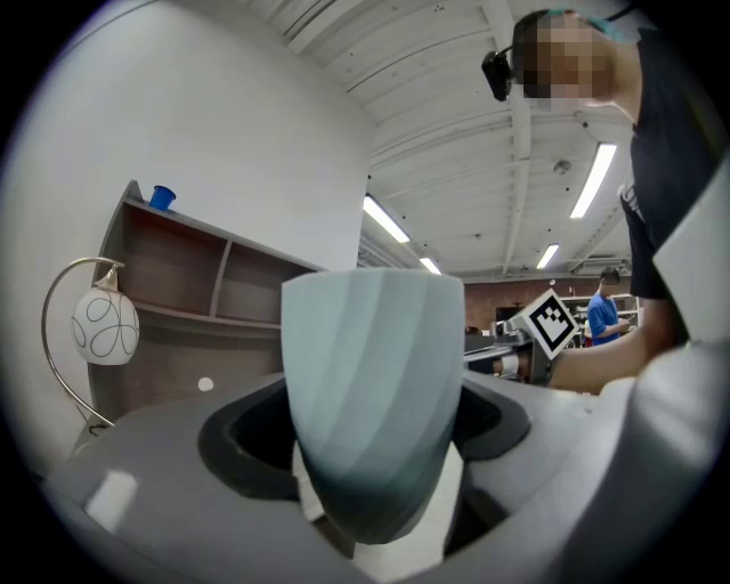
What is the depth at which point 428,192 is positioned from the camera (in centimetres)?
210.5

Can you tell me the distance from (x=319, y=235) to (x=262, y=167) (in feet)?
1.277

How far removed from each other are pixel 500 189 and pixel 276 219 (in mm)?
2625

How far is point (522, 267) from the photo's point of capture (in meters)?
3.468

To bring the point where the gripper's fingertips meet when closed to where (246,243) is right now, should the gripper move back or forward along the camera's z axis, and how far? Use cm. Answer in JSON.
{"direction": "forward", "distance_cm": 30.4}

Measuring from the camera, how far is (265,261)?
55.3 cm

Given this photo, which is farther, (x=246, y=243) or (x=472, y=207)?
(x=472, y=207)

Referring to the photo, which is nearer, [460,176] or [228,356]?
[228,356]

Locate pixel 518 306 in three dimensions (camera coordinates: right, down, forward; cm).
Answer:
(395.4, 38.7, 366.0)

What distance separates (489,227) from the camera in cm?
257.2

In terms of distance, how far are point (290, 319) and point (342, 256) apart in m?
0.879

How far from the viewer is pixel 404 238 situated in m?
2.647

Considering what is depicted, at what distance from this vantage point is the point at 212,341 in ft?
1.360

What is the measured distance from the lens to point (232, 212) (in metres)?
0.471

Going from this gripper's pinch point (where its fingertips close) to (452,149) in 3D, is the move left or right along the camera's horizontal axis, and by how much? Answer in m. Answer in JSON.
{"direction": "right", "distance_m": 0.890}

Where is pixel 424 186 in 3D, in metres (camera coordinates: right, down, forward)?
(0.724, -1.332, 1.922)

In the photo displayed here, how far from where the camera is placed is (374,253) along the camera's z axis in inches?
151.05

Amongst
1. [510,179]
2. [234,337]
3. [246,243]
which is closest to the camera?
[246,243]

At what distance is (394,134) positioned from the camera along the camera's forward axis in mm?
1371

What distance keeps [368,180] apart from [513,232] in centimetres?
243.9

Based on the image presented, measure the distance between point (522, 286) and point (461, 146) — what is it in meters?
4.203

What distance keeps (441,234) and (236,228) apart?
3.309 metres

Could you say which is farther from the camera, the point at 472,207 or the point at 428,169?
the point at 472,207

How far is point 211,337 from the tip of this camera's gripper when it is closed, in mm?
580

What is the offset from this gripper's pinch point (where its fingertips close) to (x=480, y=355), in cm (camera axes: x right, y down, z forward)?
(12.6, 2.2, 6.6)

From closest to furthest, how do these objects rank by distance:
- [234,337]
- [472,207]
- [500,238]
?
[234,337]
[472,207]
[500,238]

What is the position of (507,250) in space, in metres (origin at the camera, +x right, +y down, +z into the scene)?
(2.978, -0.883, 3.040)
